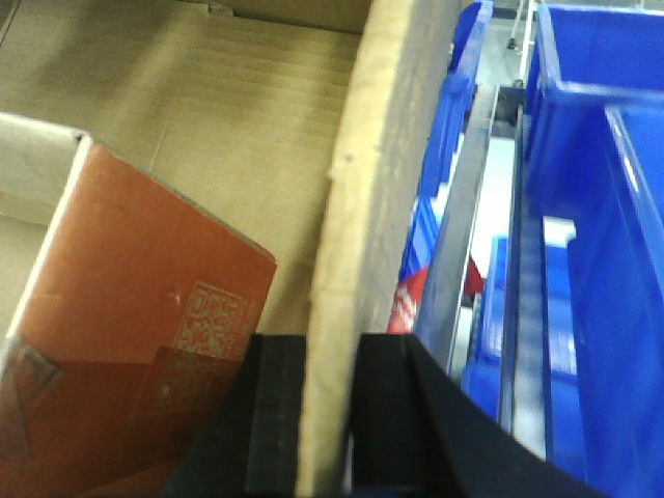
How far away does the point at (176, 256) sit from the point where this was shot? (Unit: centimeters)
14.4
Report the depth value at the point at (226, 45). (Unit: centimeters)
31.7
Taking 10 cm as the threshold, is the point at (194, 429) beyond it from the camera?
yes
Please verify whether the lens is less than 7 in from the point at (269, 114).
no
